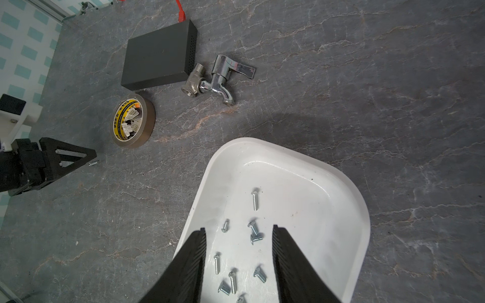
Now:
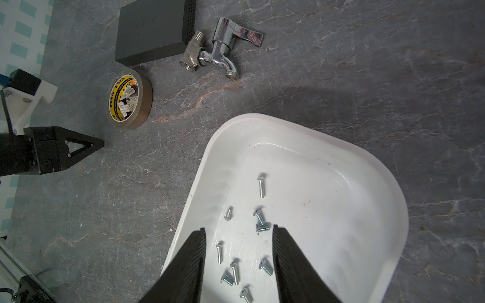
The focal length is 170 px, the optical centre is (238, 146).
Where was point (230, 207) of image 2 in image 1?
[227, 219]
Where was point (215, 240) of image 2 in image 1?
[213, 252]
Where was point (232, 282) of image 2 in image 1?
[229, 291]
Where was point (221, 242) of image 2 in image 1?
[218, 253]
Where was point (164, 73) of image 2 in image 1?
[166, 98]
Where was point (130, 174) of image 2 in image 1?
[130, 191]
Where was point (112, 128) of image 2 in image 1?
[114, 147]
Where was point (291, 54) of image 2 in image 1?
[278, 86]
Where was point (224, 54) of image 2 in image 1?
[222, 84]
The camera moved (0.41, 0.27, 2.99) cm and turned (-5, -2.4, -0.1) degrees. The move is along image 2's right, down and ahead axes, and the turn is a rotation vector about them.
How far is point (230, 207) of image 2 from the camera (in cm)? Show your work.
In image 1: (227, 219)
Lens distortion: small
Without the rotation = (227, 219) rotated by (5, 2.4, 0.1) degrees = (234, 202)
Shift in y = 202 - 207 = -5 px, too small to triangulate
Depth ~ 22.2 cm
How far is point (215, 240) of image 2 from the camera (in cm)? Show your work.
In image 1: (213, 252)
Lens distortion: small, but non-square pixels can throw off triangulation
Depth ~ 22.5 cm
